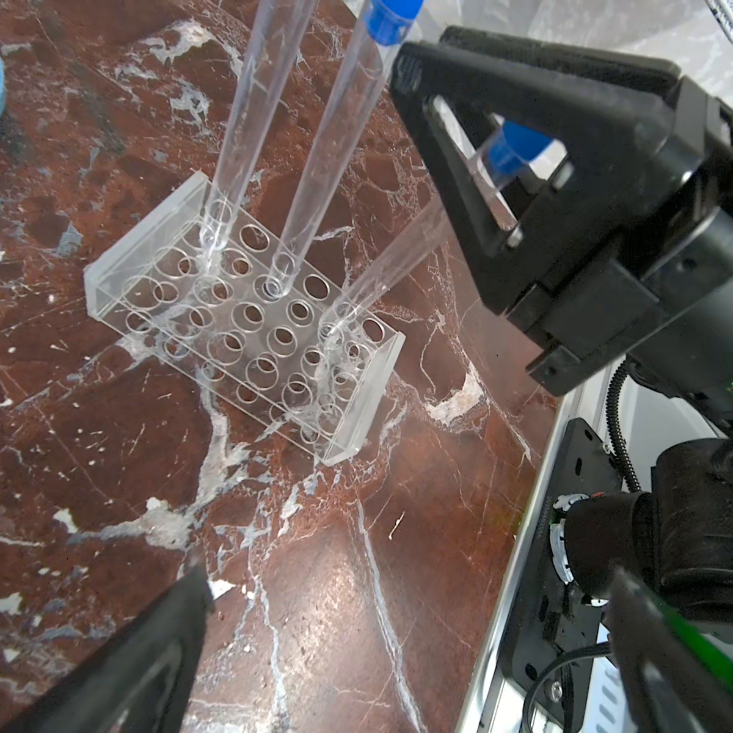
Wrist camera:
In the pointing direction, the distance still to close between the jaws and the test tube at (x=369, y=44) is 3 inches.
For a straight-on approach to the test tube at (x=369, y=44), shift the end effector 0 inches to the left and 4 inches up.
